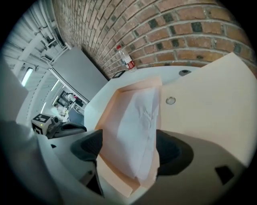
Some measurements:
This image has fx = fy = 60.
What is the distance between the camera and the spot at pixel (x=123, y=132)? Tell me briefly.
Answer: Roughly 185 mm from the viewpoint.
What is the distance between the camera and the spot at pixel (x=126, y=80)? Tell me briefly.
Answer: The depth is 438 mm.
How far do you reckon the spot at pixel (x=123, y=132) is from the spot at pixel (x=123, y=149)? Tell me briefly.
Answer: Around 53 mm, point to point.
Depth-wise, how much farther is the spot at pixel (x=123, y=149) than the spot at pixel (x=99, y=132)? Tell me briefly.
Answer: I'd say 78 mm.
